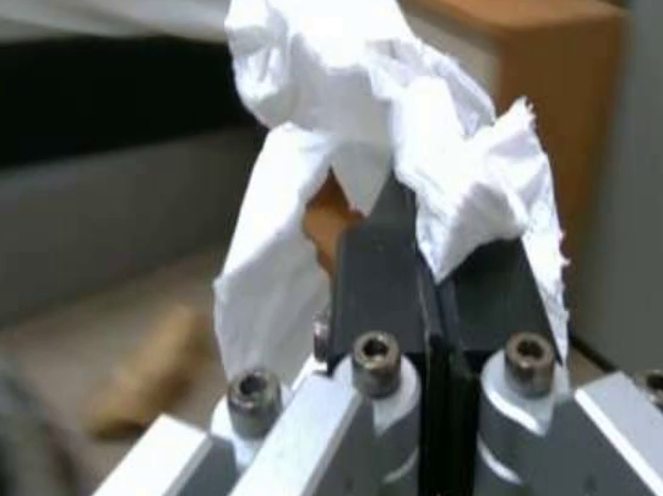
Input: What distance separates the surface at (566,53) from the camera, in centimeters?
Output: It's about 74.7 cm away.
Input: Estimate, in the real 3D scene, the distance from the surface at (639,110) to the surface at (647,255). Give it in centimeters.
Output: About 16.8 cm.
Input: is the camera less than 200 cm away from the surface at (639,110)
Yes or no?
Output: Yes.
